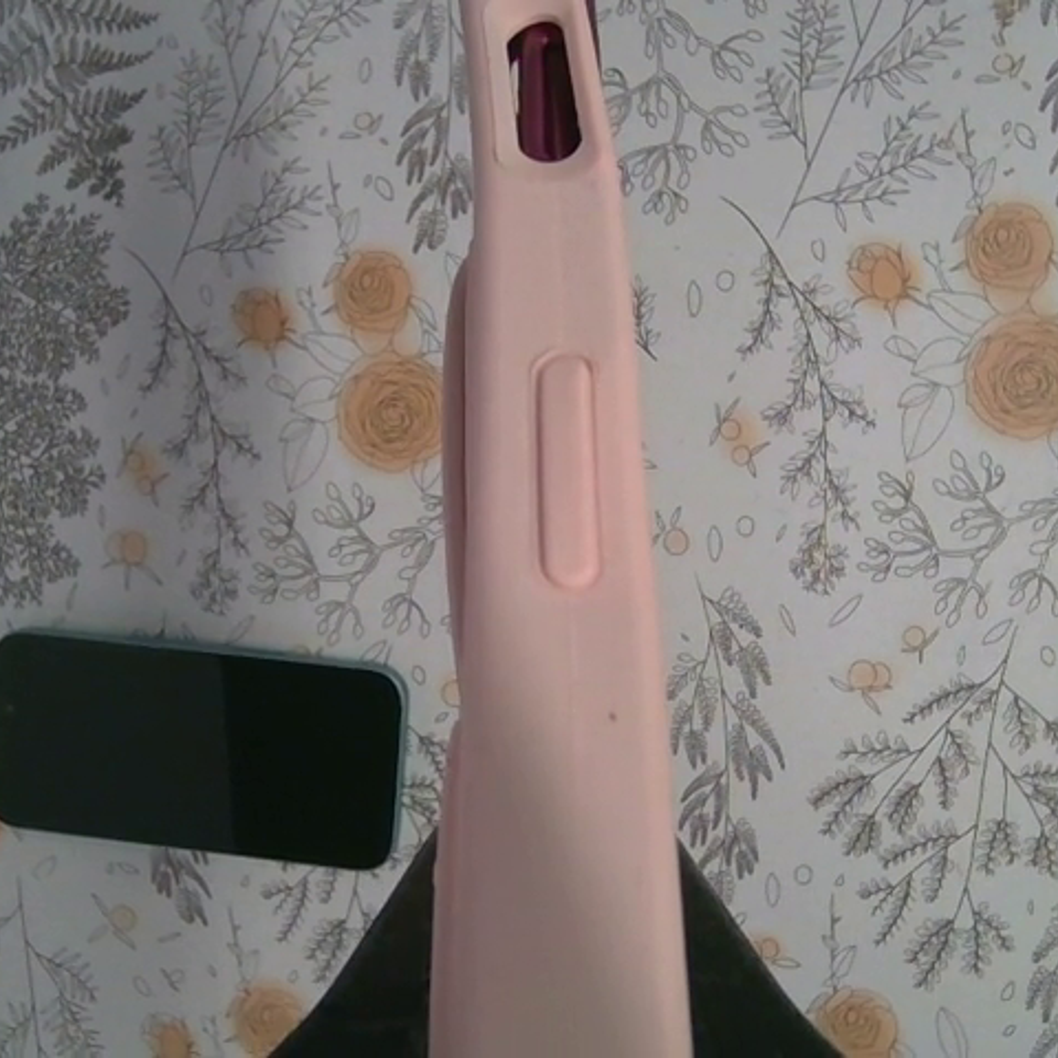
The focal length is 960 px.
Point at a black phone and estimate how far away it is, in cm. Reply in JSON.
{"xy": [164, 743], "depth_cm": 32.5}
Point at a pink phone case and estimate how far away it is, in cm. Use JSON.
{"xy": [560, 948], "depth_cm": 5.3}
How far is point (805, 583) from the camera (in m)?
0.308
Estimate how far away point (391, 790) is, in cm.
31.9
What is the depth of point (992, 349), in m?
0.298
